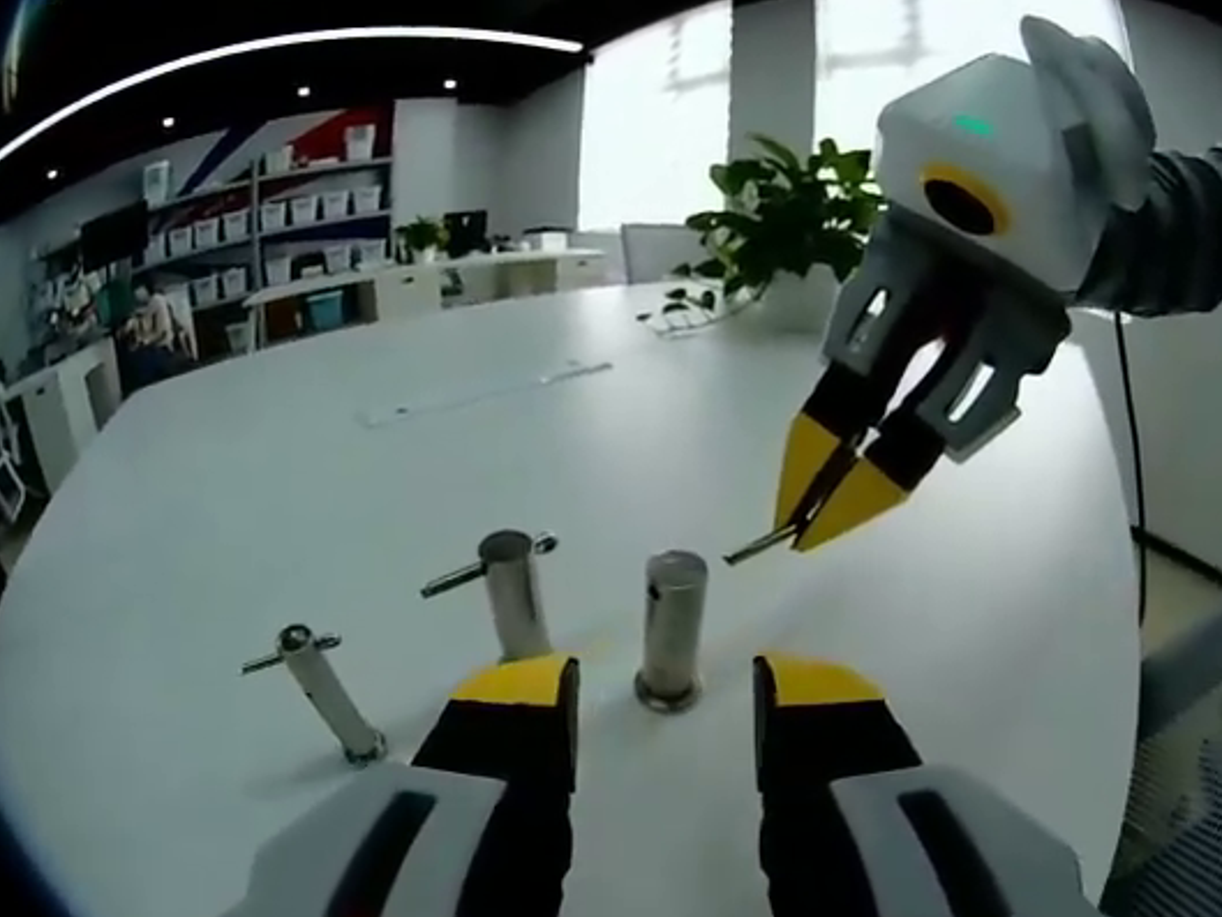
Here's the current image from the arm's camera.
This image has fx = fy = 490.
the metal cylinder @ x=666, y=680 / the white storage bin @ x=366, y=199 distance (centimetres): 550
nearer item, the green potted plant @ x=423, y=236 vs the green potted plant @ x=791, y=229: green potted plant @ x=791, y=229
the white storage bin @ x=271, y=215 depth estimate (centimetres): 327
